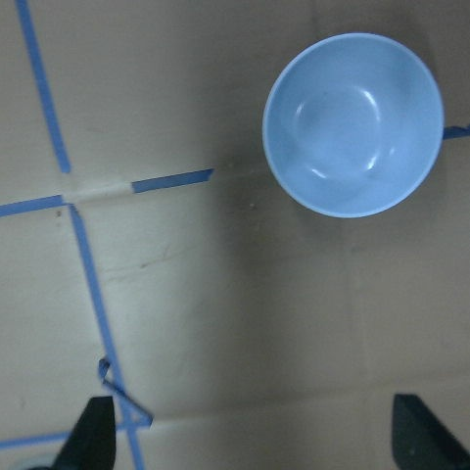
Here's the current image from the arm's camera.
- What translation, sideways and vertical only, points the jaws at the blue bowl located at [352, 126]? Round it.
- Move the gripper 10 cm right and 13 cm up.
